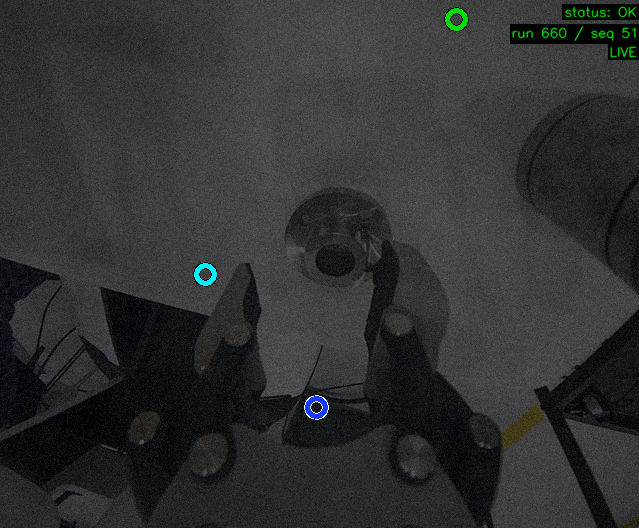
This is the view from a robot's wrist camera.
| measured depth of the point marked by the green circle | 92 mm |
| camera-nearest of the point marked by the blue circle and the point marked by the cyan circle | the point marked by the cyan circle |
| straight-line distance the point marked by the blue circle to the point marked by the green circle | 1258 mm |
